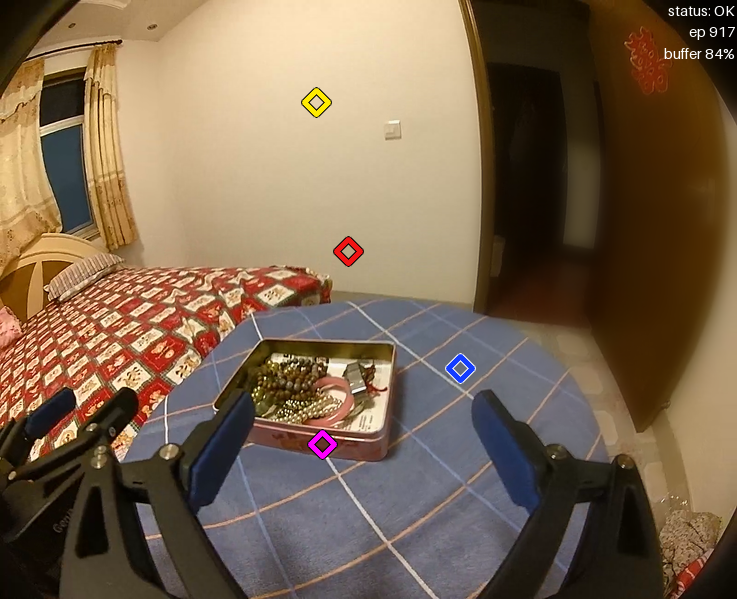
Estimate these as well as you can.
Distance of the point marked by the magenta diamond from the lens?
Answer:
0.26 m
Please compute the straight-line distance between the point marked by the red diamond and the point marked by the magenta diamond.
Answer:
1.46 m
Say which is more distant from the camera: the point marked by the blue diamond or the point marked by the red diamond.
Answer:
The point marked by the red diamond
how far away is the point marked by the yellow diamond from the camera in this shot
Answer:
1.23 m
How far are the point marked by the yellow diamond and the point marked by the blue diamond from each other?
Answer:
1.57 m
